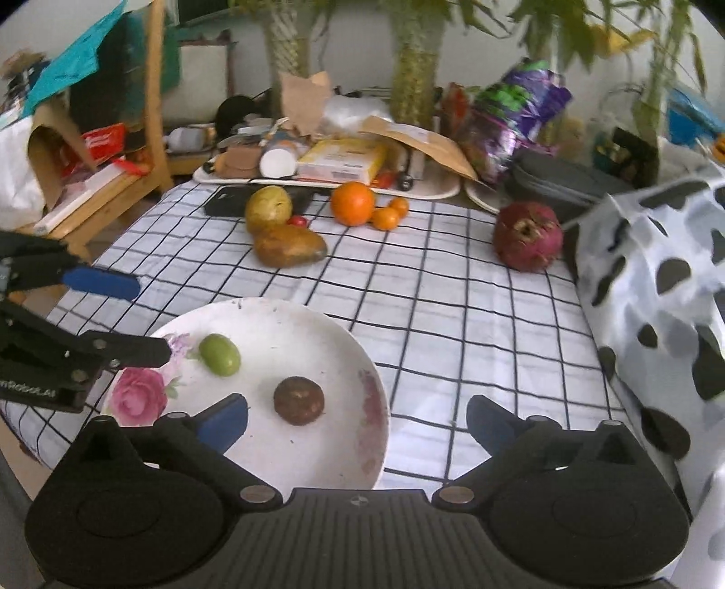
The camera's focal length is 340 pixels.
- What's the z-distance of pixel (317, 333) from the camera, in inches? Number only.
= 9.8
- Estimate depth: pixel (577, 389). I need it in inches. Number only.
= 9.3
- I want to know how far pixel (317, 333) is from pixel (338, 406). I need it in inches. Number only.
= 2.2
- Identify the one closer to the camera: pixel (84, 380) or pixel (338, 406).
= pixel (84, 380)
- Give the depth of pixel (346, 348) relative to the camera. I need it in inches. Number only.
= 9.2
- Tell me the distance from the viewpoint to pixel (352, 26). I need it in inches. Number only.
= 30.4
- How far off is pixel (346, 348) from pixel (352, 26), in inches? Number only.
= 42.0
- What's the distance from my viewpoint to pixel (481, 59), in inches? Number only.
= 29.2
